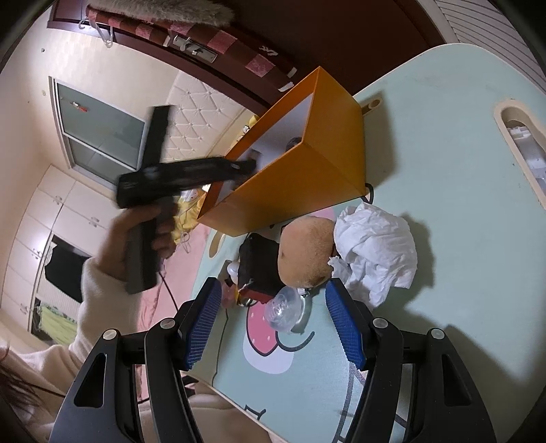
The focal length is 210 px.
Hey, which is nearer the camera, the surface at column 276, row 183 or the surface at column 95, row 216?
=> Looks like the surface at column 276, row 183.
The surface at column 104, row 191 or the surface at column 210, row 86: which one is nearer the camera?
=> the surface at column 210, row 86
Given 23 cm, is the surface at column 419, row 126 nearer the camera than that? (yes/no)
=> yes
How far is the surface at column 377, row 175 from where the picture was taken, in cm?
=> 14.5 cm, roughly.
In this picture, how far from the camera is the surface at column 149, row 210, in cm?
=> 19.6 cm, roughly.
